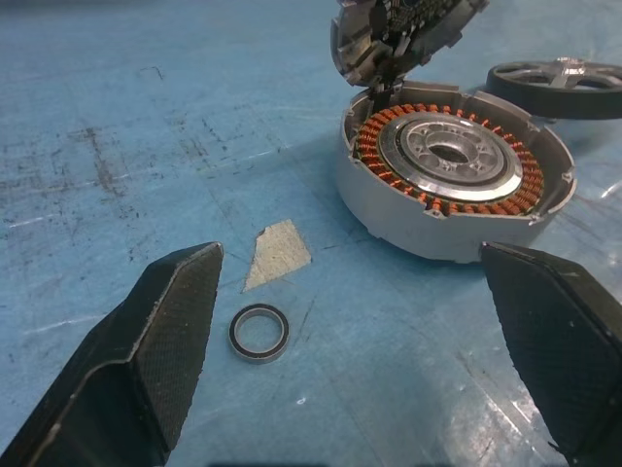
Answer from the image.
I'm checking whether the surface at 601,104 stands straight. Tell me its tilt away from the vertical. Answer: 20°
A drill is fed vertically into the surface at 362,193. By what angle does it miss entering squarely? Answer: 88°
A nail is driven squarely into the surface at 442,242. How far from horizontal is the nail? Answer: 3°
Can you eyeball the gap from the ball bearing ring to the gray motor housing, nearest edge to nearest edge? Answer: 2 inches
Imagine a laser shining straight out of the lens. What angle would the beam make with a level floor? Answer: 48°
